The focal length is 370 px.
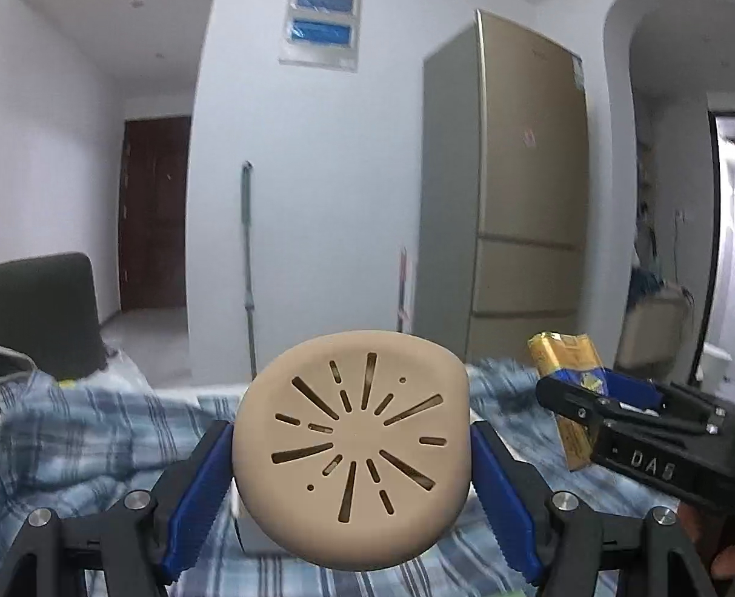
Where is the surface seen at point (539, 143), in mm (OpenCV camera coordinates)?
(592, -541, 1106)

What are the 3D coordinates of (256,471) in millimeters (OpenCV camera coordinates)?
(-32, 49, 95)

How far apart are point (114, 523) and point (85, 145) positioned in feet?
11.66

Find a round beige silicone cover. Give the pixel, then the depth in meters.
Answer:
[352,449], 0.102 meters

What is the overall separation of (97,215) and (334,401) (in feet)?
12.34

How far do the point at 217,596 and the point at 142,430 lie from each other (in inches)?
6.95

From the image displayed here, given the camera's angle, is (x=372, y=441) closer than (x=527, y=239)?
Yes

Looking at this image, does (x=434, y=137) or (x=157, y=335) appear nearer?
(x=434, y=137)

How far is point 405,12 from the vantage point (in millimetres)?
1352

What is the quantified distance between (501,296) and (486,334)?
134 millimetres

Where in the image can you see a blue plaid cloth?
(18, 463)

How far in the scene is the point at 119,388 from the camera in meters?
0.33

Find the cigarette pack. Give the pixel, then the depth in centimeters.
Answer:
(564,360), 20.2 centimeters

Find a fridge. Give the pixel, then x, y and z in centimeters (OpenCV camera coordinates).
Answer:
[526, 190], at (53.0, -36.5, 112.7)

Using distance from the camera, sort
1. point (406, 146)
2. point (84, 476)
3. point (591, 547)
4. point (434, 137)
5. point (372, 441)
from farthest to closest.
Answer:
point (406, 146), point (434, 137), point (84, 476), point (372, 441), point (591, 547)

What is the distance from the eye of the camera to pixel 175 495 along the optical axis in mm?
71

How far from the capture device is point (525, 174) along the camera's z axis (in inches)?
43.85

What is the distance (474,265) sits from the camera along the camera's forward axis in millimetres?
1158

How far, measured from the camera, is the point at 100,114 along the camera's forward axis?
248.2 centimetres

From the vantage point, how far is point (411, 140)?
1.49 m

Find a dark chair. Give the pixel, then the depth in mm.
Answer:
(41, 310), 688 mm

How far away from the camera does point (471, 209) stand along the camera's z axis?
1.16 metres
